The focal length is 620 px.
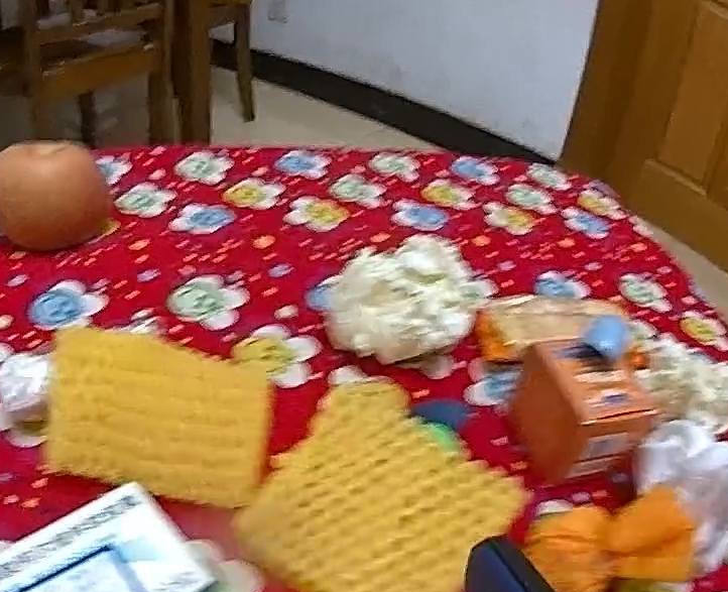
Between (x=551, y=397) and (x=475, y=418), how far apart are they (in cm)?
4.2

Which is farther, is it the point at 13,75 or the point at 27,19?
the point at 13,75

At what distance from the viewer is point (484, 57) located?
177.7 centimetres

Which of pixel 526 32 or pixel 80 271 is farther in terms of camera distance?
pixel 526 32

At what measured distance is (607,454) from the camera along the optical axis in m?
0.244

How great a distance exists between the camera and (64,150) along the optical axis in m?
0.326

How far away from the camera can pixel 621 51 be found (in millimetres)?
1566

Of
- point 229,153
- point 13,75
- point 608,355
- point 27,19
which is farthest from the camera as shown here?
point 13,75

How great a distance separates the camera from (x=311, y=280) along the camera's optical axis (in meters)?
0.341

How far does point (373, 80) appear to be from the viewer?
2032 millimetres

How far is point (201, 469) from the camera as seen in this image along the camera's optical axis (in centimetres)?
21.0

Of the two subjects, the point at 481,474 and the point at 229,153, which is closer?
the point at 481,474

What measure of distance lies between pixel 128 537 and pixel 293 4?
7.233ft

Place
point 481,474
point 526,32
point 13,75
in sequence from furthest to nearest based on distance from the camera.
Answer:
1. point 526,32
2. point 13,75
3. point 481,474

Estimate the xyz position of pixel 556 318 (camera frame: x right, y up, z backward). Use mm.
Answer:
(103, -10, -319)

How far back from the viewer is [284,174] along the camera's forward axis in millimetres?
441

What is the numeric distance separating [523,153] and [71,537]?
1.832m

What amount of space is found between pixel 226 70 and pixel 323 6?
528mm

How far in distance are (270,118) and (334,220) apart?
5.613ft

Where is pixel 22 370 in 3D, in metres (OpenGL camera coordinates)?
(-0.130, -0.027, -0.211)

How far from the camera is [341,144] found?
1893 mm

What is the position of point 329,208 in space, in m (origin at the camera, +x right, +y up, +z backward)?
(-0.022, 0.058, -0.410)

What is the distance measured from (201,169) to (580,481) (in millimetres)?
325
